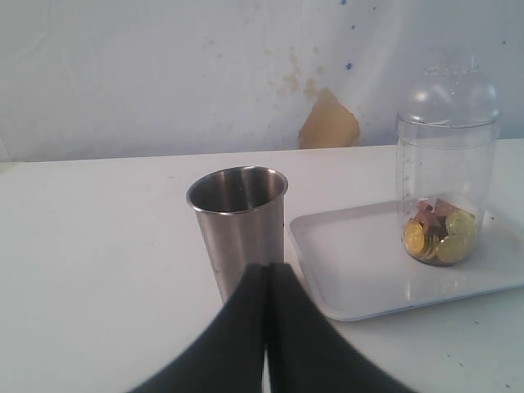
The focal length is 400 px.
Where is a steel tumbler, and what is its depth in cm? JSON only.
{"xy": [238, 225], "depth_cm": 30.5}
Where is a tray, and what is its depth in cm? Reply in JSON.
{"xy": [360, 271], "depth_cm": 40.6}
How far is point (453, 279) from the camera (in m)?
0.387
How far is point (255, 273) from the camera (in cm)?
10.7
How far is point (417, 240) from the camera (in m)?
0.397
